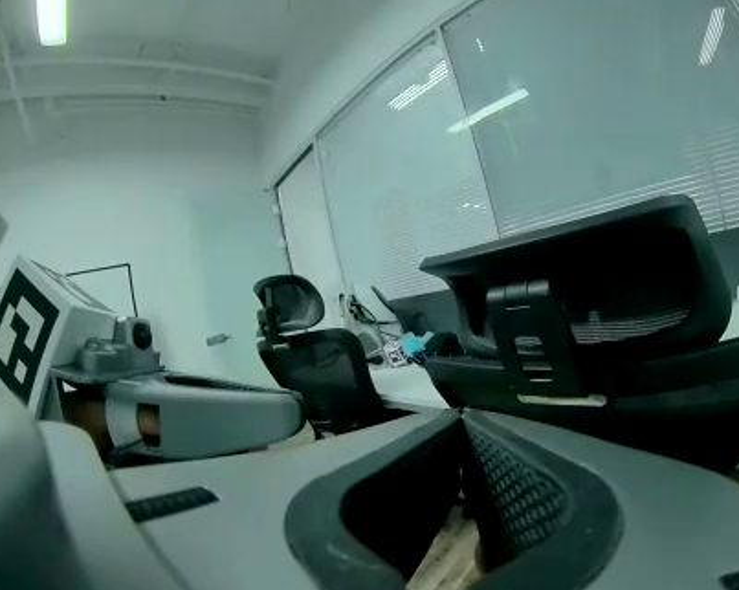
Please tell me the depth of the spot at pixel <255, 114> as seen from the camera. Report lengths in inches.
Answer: 116.8in
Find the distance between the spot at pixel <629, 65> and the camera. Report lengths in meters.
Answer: 0.500m
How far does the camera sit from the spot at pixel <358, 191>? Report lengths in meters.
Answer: 1.782m
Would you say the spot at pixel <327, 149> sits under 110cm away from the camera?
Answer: nope
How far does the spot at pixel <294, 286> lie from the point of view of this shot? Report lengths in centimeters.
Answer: 92.3cm
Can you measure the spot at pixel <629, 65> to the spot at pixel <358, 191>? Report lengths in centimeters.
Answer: 160.9cm
